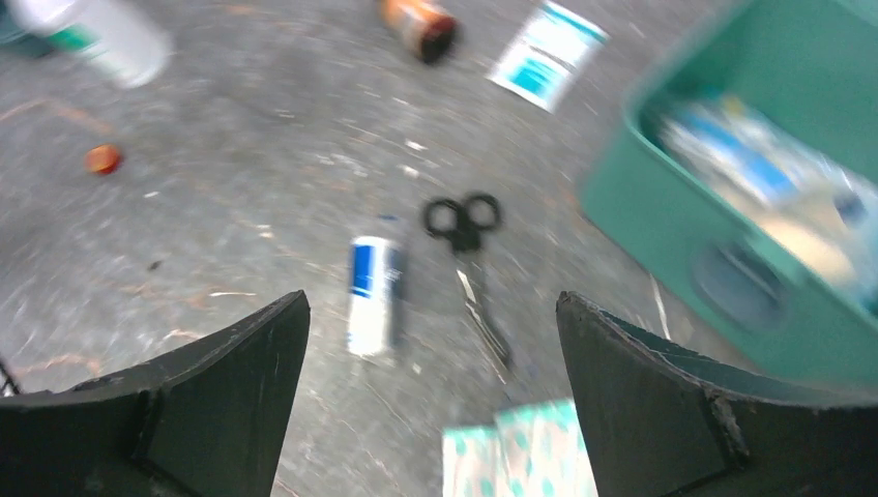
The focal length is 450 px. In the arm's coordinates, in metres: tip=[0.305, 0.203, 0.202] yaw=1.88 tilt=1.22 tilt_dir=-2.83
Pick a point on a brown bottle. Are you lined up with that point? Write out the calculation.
Brown bottle: pixel (415, 30)
Going straight down, the gripper lands at: (438, 356)
Error right in the image: about -0.017 m
Error up in the image: about 0.258 m
Image right, in the arm's axes = (cos(yaw), sin(yaw)) = (cos(1.88), sin(1.88)) = (-0.304, 0.953)
Image up, in the arm's axes = (-sin(yaw), cos(yaw)) = (-0.953, -0.304)
Move = error right * image right + error up * image up = -0.017 * (-0.304, 0.953) + 0.258 * (-0.953, -0.304) = (-0.241, -0.095) m
Goal = tip + move = (0.305, 0.203) + (-0.241, -0.095) = (0.064, 0.108) m
Length of the move = sqrt((-0.241)^2 + (-0.095)^2) = 0.259 m
Lined up (within 0.02 m)? 0.259 >= 0.02, so no
